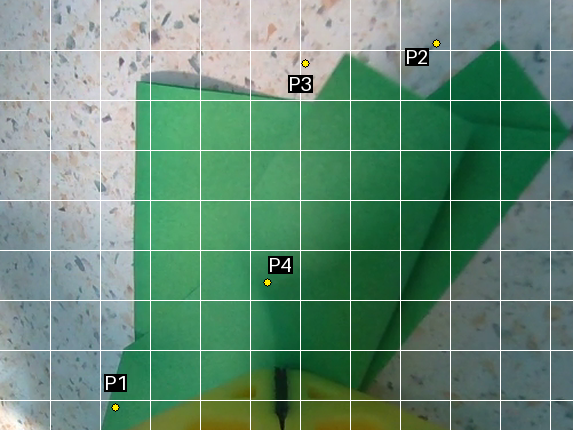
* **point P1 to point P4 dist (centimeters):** 7.4
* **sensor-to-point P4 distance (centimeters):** 8.8
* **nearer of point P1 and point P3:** point P3
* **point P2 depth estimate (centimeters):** 6.5
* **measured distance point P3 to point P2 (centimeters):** 2.2
